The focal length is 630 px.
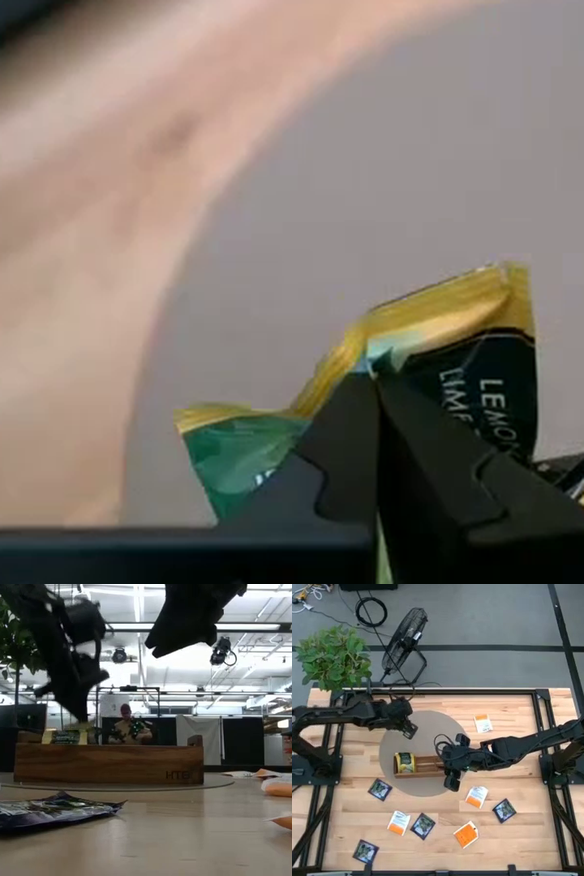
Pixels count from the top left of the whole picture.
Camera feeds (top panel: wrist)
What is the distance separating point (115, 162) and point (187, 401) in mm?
90

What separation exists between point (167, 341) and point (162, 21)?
0.121 meters

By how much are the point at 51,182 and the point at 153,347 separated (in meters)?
0.072

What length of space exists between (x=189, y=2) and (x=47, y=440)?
16.7 cm

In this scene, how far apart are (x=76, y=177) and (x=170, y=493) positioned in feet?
0.376

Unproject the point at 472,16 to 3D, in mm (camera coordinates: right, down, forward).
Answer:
(67, -102, 230)

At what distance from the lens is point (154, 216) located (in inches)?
8.78

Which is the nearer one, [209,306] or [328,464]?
[328,464]

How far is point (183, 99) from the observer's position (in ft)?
0.761

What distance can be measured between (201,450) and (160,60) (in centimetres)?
17.1

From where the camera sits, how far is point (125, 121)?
9.12 inches

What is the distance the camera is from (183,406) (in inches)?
8.17

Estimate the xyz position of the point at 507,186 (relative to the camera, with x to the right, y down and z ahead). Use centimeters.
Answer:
(7.5, -3.7, 21.5)

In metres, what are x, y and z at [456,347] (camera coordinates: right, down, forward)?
(0.027, 0.009, 0.102)

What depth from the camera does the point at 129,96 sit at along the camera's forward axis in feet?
0.767

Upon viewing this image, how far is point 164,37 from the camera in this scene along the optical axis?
238 millimetres

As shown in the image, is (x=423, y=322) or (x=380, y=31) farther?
(x=380, y=31)

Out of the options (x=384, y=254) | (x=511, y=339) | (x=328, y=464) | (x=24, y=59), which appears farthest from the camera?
(x=24, y=59)

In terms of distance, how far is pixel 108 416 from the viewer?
8.24 inches

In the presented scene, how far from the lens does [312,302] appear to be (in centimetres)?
21.2

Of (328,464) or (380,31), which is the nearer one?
(328,464)

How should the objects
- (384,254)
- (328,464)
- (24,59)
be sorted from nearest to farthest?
(328,464) → (384,254) → (24,59)

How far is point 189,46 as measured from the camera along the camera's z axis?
23.7cm
